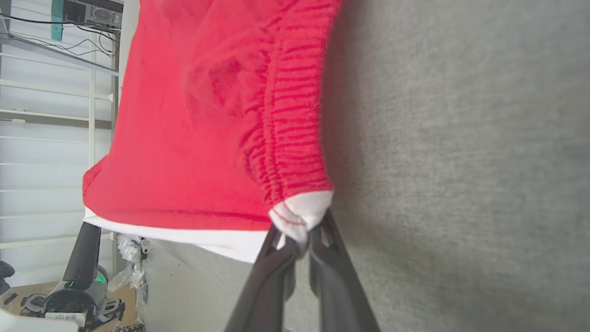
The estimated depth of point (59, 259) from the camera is 1.86 m.
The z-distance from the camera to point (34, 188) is 1.74 m.
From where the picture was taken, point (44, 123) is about 1.73 m away.
